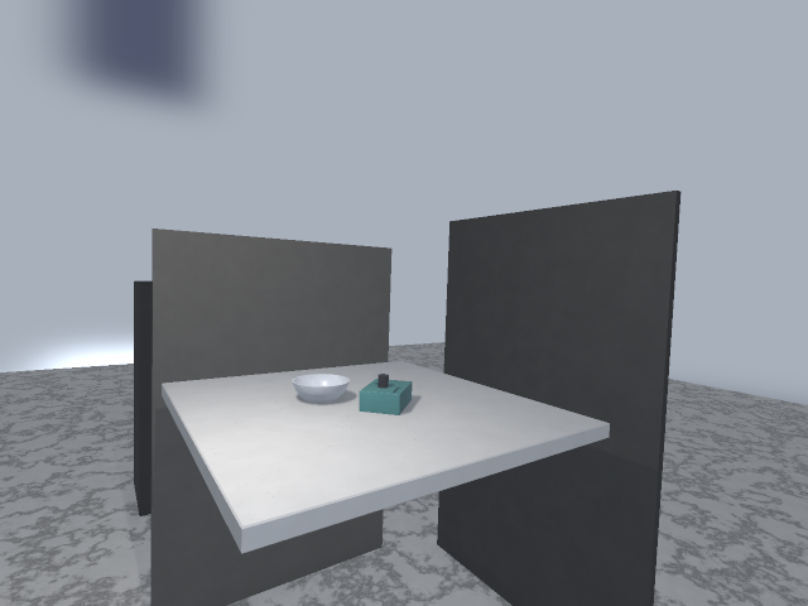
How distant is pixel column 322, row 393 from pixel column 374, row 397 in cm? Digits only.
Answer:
11.0
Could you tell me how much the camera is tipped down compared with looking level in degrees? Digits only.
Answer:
3
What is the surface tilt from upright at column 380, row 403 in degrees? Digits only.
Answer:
0
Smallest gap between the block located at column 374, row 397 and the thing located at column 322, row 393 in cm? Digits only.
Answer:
4.3
